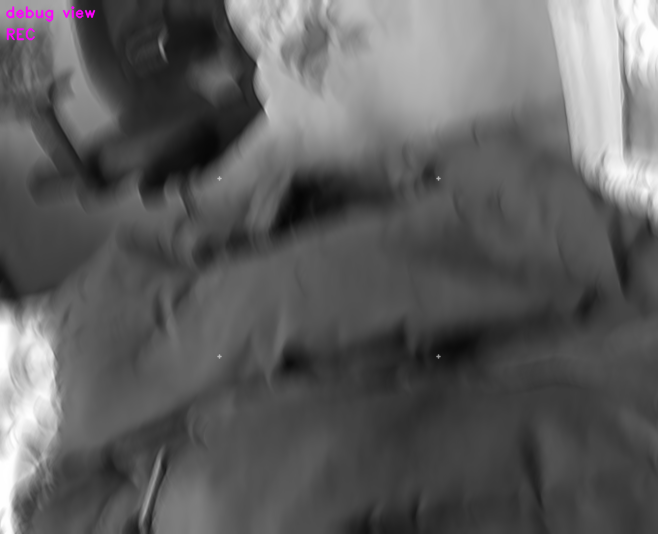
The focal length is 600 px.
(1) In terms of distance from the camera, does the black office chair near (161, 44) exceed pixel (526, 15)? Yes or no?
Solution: no
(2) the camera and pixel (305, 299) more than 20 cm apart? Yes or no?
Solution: yes
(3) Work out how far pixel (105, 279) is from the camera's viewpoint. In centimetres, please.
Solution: approximately 52.2 cm
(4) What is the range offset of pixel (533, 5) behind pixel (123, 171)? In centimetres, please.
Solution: approximately 111.4 cm
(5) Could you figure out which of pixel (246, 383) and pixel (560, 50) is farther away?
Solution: pixel (560, 50)
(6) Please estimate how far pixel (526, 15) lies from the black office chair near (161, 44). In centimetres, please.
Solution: approximately 174.0 cm
